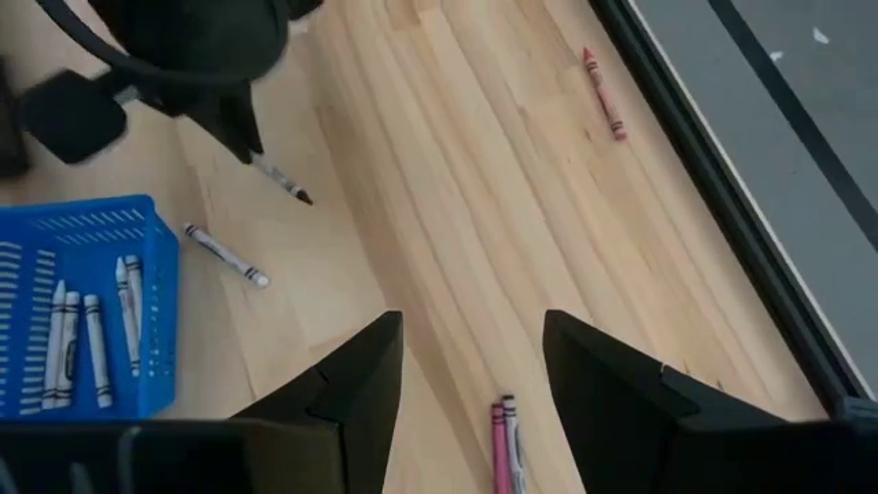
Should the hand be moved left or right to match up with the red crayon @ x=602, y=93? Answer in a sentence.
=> Pretty sure it's right.
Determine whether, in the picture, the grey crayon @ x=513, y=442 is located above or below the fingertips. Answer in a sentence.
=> In the picture, the grey crayon @ x=513, y=442 is below the fingertips.
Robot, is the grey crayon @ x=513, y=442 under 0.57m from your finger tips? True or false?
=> true
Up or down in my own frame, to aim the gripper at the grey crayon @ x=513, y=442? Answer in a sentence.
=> Go down.
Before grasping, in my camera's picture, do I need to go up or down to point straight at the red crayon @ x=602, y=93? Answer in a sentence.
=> Move up in the image.
